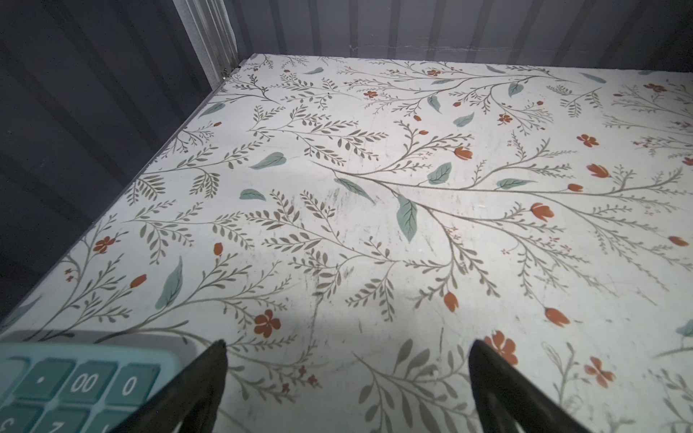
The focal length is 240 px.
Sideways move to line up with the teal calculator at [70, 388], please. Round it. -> 0.12 metres to the left.
